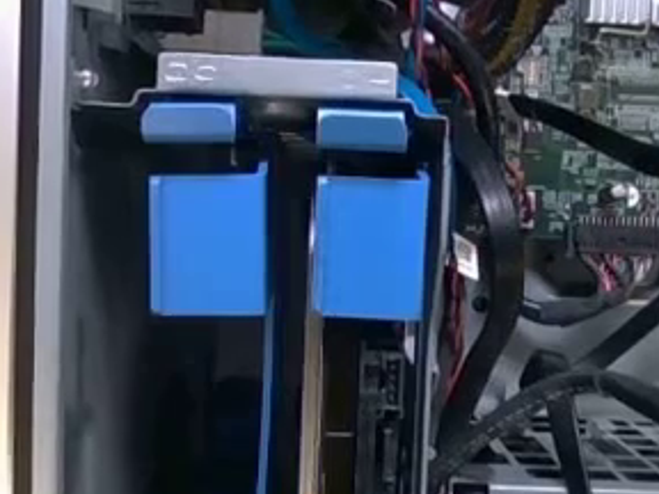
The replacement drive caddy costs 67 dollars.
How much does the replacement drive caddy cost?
The replacement drive caddy costs 67 dollars.
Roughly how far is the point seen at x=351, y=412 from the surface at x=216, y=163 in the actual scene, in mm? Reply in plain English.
Roughly 54 mm in a straight line.
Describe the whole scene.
This looks like the inside of an open computer or similar electronic device. On the left is a dark bay with blue plastic parts below a silver metal bracket. On the right are black cables, thin colored wires and part of a green circuit board.
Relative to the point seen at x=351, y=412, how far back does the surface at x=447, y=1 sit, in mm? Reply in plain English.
Roughly 100 mm.
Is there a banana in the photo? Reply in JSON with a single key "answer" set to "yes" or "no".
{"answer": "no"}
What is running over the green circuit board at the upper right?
A black cable runs over the green circuit board.
